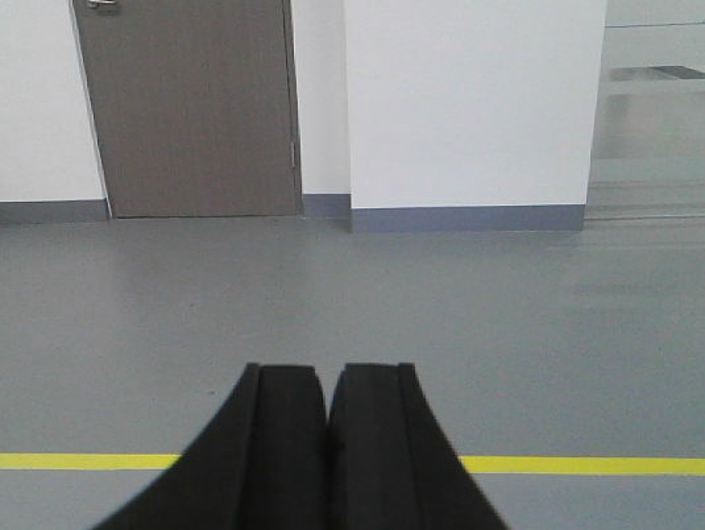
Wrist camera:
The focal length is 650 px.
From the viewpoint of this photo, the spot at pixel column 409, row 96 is 2.53 meters away.
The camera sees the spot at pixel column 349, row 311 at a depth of 2.10 meters.
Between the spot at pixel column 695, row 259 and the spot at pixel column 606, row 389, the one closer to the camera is the spot at pixel column 606, row 389.
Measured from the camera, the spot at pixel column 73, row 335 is 2.02 meters away.
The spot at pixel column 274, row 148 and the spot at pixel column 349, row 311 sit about 1.08 meters from each other.
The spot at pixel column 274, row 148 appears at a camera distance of 2.87 meters.
